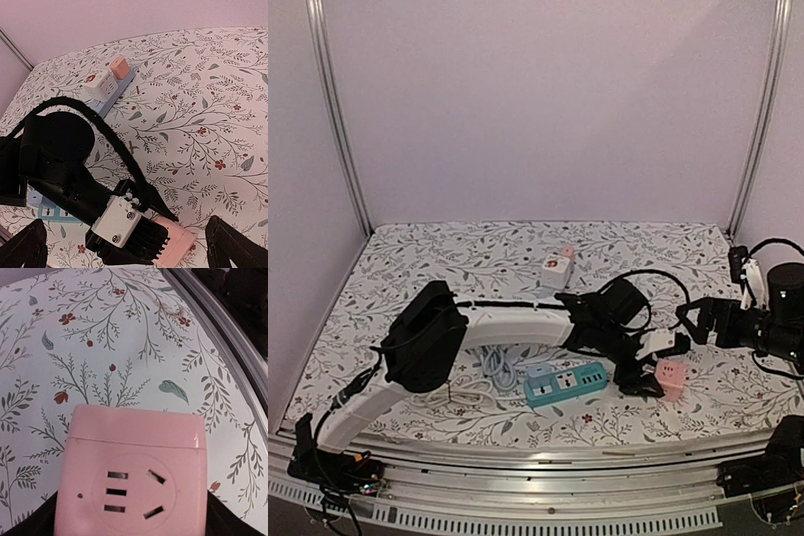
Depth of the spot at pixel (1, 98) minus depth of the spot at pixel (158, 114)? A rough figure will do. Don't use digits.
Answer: Thirty-four centimetres
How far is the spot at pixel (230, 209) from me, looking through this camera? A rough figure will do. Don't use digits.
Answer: Twenty-five centimetres
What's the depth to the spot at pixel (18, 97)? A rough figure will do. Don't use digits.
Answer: Seventy-three centimetres
